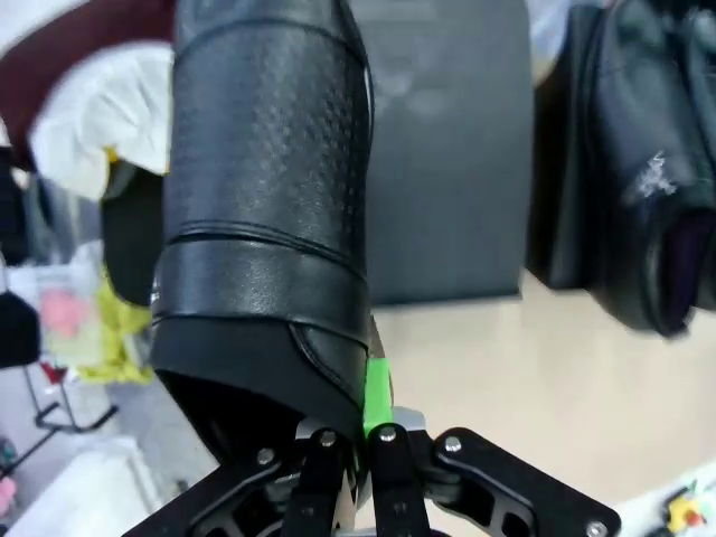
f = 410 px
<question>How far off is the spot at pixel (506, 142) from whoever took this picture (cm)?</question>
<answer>27.8 cm</answer>
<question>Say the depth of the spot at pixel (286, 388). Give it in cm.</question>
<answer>10.1 cm</answer>
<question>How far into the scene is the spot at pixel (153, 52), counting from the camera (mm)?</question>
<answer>536 mm</answer>
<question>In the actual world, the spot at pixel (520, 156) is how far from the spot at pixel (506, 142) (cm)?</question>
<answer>1.6 cm</answer>
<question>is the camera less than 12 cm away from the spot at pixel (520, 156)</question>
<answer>no</answer>
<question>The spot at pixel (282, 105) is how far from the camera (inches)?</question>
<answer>4.1 in</answer>
